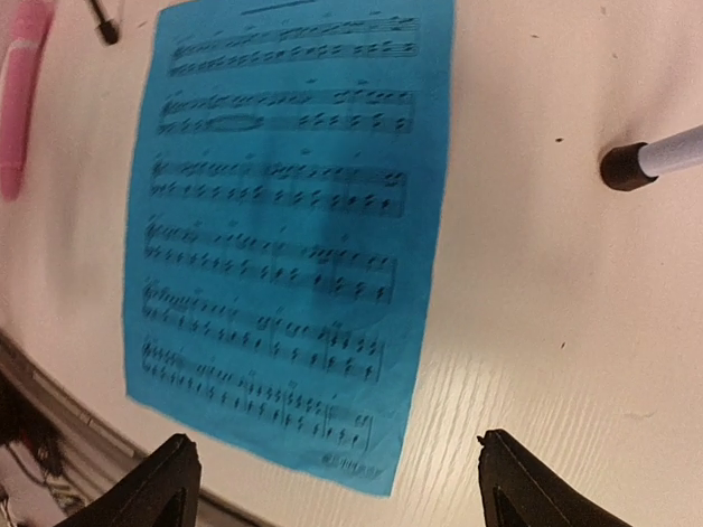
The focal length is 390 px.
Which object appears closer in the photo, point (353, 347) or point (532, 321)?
point (532, 321)

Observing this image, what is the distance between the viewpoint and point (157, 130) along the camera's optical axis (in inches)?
8.50

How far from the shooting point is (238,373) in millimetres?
207

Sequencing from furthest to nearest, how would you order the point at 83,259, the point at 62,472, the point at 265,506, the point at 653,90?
the point at 62,472
the point at 83,259
the point at 265,506
the point at 653,90

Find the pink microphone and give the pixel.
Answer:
(19, 94)

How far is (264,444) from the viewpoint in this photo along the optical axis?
20.6 centimetres

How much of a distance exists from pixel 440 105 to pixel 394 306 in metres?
0.096

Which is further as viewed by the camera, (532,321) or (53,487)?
(53,487)

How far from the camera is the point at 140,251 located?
0.740ft

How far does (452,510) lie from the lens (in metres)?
0.176

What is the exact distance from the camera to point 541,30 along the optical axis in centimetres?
14.8

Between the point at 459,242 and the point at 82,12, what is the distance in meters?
0.384

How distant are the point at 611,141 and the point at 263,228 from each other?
0.178 metres

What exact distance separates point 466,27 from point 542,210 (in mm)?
97

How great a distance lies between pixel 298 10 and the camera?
18.1 centimetres

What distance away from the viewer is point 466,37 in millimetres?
160

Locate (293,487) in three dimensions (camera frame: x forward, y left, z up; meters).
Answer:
(0.203, 0.034, -0.135)

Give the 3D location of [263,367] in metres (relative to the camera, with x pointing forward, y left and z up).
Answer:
(0.202, 0.048, -0.057)
